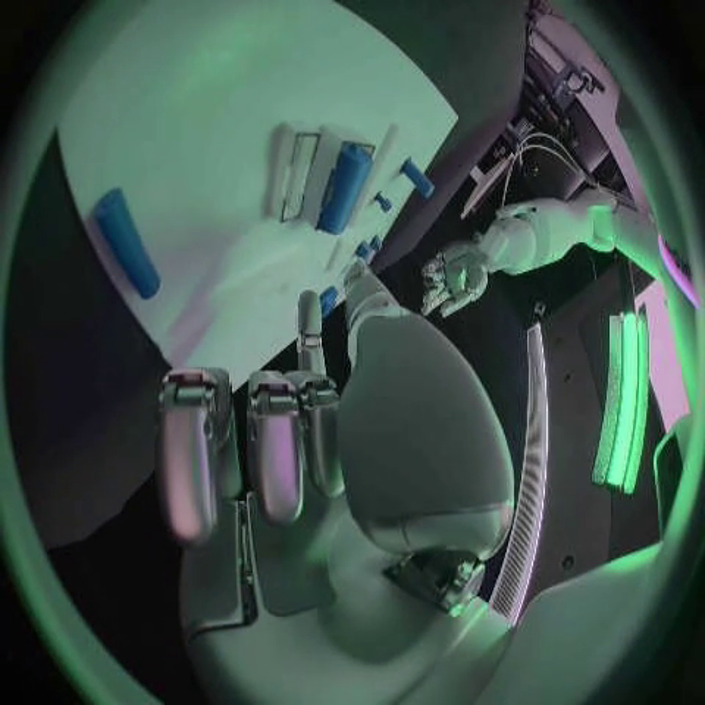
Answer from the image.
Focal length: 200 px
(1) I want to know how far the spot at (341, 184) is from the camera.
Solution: ~0.126 meters
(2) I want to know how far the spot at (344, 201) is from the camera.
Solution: ~0.138 meters
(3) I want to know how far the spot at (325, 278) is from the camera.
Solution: ~0.301 meters
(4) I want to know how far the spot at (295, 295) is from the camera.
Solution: ~0.267 meters
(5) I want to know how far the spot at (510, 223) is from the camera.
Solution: ~0.273 meters
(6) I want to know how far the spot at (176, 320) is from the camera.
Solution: ~0.118 meters
